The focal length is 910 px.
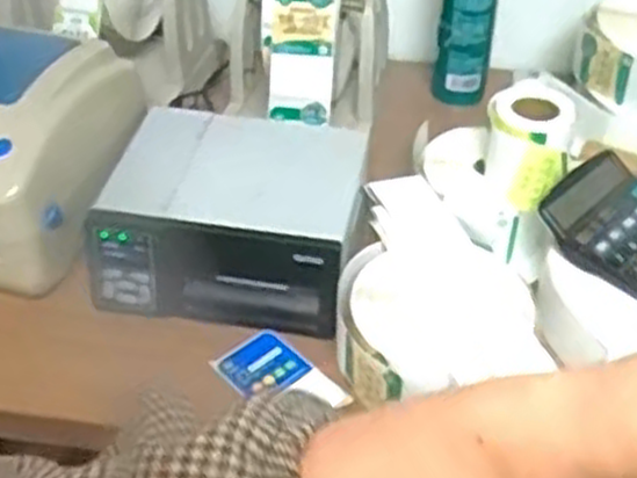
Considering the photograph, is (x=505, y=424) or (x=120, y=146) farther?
(x=120, y=146)

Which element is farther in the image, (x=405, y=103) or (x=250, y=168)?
(x=405, y=103)

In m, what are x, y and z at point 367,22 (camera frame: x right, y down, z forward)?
(0.052, -0.230, 0.962)

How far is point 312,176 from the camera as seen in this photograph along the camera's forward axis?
0.846 m

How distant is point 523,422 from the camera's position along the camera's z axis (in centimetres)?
21.8

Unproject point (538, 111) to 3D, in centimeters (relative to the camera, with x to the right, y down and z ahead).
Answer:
(21.0, -12.1, 86.6)

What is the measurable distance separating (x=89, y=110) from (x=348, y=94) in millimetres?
333

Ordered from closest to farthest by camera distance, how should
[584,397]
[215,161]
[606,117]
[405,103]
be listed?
[584,397] < [215,161] < [606,117] < [405,103]

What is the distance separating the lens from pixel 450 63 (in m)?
1.053

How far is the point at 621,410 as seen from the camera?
203mm

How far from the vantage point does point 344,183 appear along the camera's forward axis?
85.0 centimetres

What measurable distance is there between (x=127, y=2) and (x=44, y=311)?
38.7cm

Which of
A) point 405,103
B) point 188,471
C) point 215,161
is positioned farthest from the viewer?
point 405,103

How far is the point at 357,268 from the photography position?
782mm

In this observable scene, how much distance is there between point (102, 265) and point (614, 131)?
0.556 m

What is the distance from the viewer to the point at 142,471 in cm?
24.1

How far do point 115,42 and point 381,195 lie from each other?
1.269ft

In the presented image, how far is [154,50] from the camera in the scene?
1073 millimetres

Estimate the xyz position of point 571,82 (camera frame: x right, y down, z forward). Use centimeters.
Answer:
(29.4, -18.1, 105.4)

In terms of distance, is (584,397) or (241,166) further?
(241,166)

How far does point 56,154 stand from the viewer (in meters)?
0.787

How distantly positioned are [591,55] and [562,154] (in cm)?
21.4

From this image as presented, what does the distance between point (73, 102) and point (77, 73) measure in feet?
0.113
